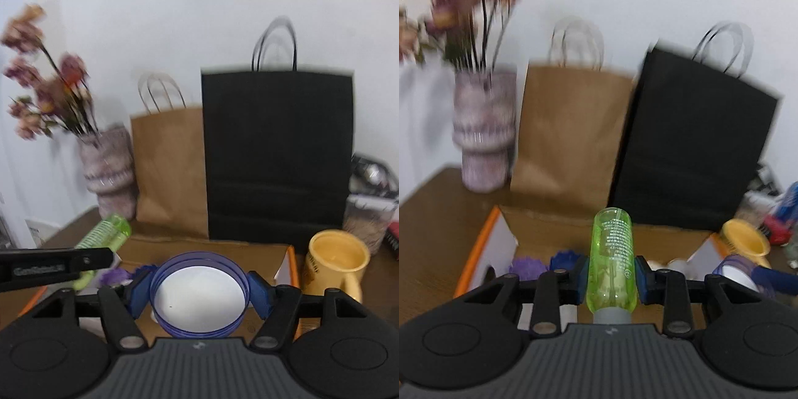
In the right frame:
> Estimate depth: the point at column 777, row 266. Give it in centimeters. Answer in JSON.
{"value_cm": 39.2}
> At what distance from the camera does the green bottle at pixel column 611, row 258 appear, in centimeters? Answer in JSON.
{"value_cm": 13.8}
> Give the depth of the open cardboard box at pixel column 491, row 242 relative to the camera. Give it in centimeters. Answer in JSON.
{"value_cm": 24.9}
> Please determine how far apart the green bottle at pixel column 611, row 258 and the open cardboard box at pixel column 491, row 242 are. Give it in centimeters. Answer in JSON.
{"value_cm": 17.6}
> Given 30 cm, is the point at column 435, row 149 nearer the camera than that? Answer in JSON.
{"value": false}
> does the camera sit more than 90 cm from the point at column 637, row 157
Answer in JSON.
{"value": false}
